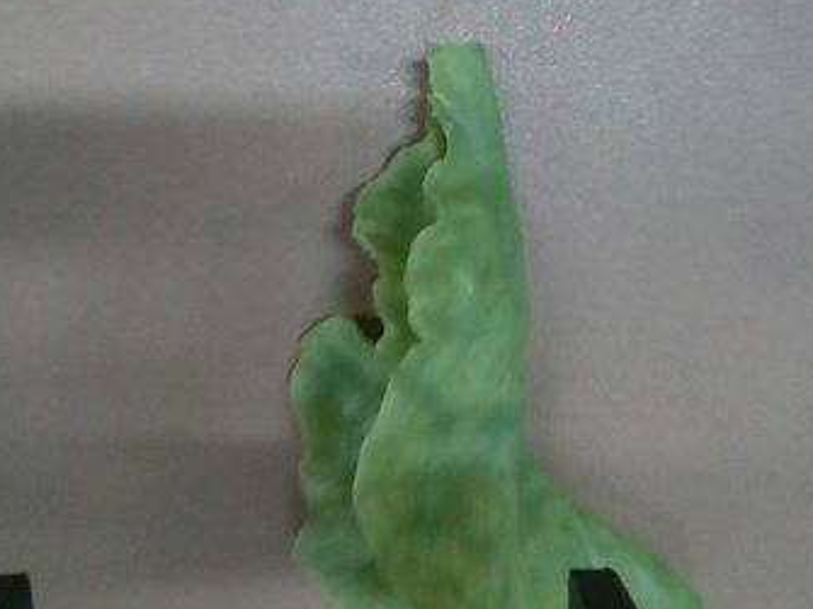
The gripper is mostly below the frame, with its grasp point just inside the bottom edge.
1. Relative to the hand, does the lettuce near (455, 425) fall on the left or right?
Right
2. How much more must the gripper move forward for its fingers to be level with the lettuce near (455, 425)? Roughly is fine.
Around 1in
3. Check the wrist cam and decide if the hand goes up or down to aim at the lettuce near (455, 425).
Up
